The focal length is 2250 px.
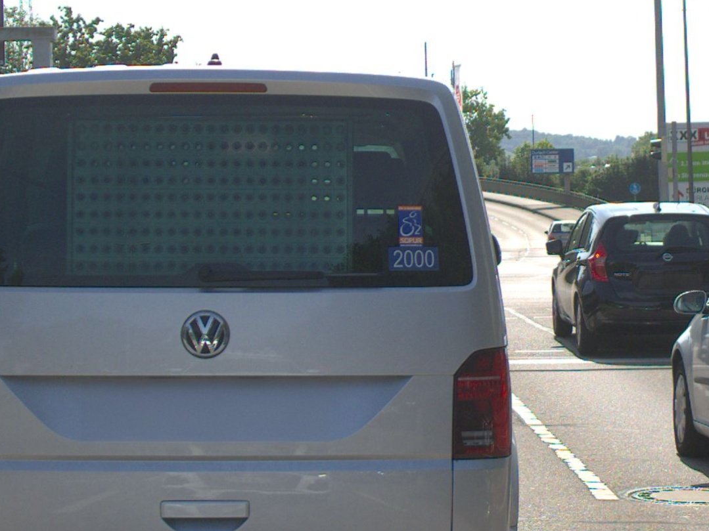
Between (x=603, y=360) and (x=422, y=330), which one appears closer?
(x=422, y=330)

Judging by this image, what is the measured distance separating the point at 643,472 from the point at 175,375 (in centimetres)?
726

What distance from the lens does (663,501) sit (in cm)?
1193

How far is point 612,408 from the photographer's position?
17.2 meters

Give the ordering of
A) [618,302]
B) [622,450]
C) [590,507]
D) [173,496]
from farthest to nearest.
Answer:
[618,302] > [622,450] > [590,507] > [173,496]

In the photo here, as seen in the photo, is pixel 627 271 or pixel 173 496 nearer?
pixel 173 496

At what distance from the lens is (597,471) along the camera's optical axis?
1311cm

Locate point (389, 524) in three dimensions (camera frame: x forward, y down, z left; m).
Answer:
(6.25, 0.71, -0.10)

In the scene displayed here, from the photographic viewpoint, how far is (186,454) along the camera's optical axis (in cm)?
624

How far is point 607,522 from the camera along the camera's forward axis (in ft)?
35.9

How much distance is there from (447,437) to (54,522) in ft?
3.66

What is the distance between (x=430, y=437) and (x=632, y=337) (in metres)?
16.3

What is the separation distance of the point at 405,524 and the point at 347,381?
18.8 inches

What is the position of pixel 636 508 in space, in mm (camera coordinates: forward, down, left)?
(11464, 1228, -1434)

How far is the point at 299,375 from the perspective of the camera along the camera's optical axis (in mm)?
6467

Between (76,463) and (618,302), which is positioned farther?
(618,302)

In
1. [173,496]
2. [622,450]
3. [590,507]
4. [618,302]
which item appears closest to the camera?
[173,496]

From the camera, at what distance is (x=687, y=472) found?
1310 centimetres

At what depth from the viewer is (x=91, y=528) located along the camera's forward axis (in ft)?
20.4

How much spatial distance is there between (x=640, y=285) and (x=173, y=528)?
16.0m

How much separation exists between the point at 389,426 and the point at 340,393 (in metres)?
0.17

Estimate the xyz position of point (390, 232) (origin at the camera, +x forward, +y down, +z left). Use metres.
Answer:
(6.24, -0.09, -0.10)

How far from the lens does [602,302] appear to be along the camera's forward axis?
74.3 ft
